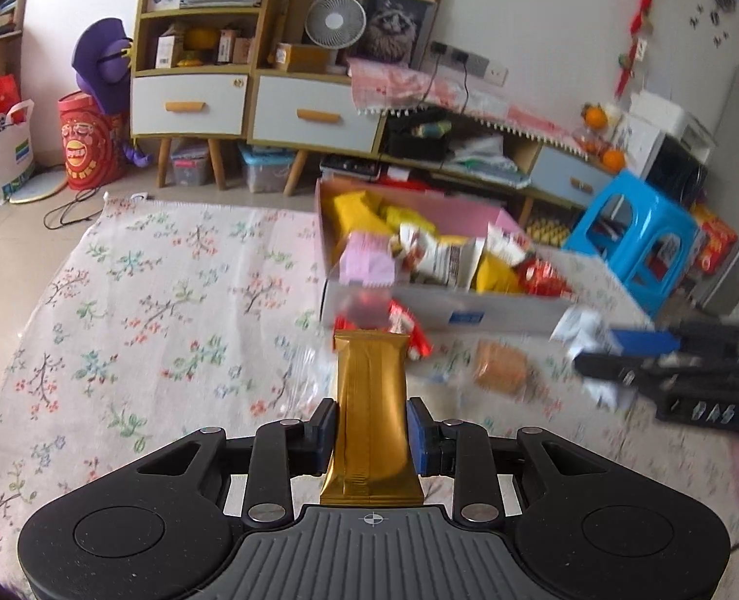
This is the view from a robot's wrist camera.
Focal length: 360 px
Q1. What distance separates the gold foil snack bar near <372, 397> from the spot at pixel <661, 399>?
A. 135 millimeters
B. 92 millimeters
A1. A

Q2. Of the two, the spot at pixel <580, 108> and the gold foil snack bar near <372, 397>, which is closest to the camera?
A. the spot at pixel <580, 108>
B. the gold foil snack bar near <372, 397>
A2. B

Q3. In this image, which is closer: the spot at pixel <95, 445> or the spot at pixel <639, 452>?
A. the spot at pixel <95, 445>
B. the spot at pixel <639, 452>
A3. A

